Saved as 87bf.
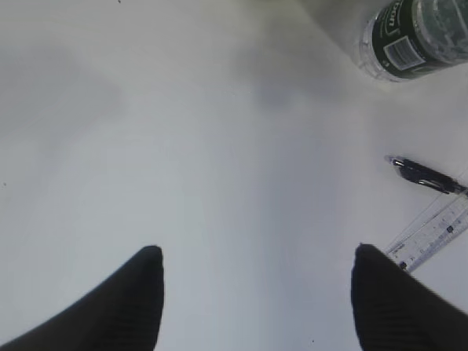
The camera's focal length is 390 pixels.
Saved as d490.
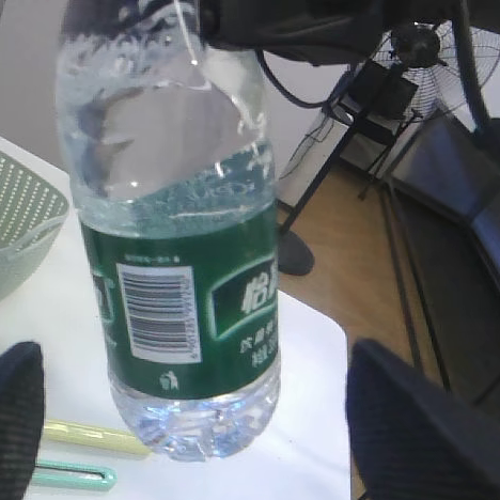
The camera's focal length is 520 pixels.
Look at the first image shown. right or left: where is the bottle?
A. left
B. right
B. right
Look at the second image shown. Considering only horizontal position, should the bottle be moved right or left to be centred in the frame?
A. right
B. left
A. right
